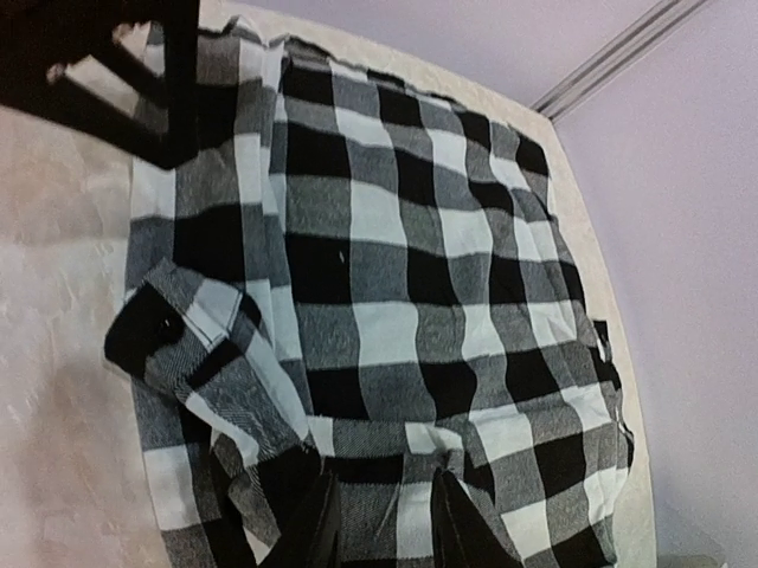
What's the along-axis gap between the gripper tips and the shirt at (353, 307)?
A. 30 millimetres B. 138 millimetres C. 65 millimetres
B.
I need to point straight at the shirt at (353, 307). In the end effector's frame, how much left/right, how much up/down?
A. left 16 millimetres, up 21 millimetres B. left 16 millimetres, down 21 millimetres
B.
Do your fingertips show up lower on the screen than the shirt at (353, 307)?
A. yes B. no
A.
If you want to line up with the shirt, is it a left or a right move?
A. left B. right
A.
